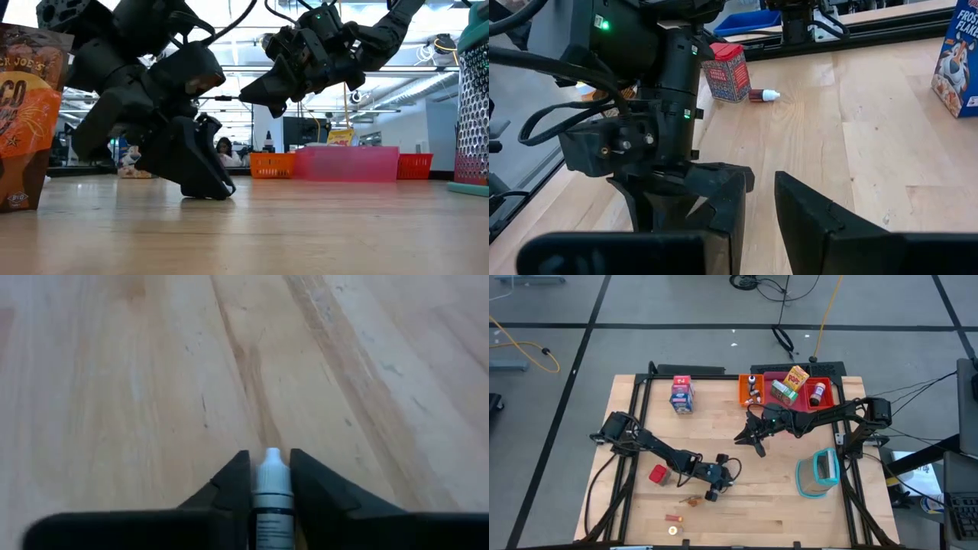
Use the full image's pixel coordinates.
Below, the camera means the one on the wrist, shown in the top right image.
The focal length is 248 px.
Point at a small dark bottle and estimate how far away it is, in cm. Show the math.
Position in the image: (762, 95)
Edge pixels: (749, 96), (780, 96)
Apparent size = 780 − 749 = 31 px
Real size ≈ 4.8 cm
Depth = focal length × real size / apparent size = 248 × 4.8 / 31 = 38.4 cm
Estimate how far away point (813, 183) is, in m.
0.259
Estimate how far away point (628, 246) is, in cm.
3.5
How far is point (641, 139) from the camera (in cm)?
18.1
